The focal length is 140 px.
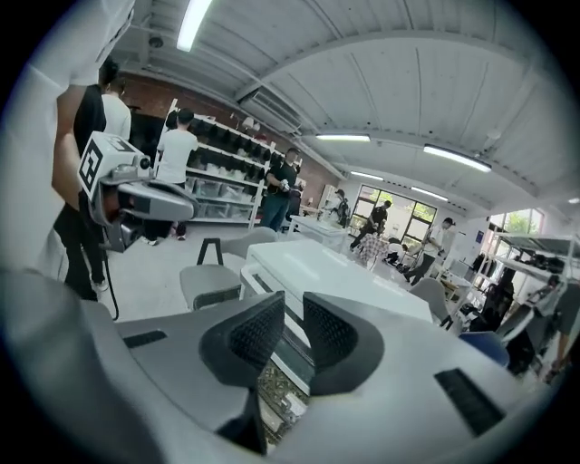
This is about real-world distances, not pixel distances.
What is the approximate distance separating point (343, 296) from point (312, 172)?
5.299 metres

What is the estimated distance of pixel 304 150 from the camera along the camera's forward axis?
423.1 centimetres

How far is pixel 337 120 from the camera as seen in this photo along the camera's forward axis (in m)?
2.571

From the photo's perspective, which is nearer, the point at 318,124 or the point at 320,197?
the point at 318,124

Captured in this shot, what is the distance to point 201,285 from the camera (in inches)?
26.91

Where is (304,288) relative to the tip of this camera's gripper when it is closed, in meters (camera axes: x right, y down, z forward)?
(0.029, 0.052, 0.113)

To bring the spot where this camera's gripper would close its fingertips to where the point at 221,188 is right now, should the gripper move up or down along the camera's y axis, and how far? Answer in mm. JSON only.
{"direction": "up", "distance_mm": 810}

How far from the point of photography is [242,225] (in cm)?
329.7

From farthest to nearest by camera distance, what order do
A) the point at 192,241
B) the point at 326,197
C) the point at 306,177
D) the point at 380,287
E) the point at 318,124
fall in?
1. the point at 326,197
2. the point at 306,177
3. the point at 318,124
4. the point at 192,241
5. the point at 380,287

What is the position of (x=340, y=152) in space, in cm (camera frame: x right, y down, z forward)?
(166.9, -256.8, 427.6)

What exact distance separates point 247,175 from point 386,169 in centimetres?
433.3

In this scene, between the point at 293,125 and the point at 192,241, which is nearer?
the point at 192,241

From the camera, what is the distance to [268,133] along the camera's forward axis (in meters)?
3.249

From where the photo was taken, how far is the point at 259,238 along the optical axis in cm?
94.6

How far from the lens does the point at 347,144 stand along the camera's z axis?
3.519m

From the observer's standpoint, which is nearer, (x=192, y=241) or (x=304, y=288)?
(x=304, y=288)

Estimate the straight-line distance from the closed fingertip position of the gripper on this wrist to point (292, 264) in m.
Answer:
0.185

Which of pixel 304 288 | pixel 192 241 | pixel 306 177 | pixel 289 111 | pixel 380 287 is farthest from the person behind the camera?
pixel 306 177

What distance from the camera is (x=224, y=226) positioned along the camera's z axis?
2894mm

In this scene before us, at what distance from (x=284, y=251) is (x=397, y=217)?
629.1 centimetres

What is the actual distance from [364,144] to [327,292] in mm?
4191

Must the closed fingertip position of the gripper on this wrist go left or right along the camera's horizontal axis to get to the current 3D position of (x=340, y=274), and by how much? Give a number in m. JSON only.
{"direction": "right", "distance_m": 0.121}

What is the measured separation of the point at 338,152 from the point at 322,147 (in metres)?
0.601

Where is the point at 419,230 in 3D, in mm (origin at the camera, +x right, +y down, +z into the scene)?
(5067, 156, 4313)

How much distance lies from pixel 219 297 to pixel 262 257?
340 millimetres

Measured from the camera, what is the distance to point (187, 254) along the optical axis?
5.100 feet

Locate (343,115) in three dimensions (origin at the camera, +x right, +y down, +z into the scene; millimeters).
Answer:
(1072, -2345, 2323)
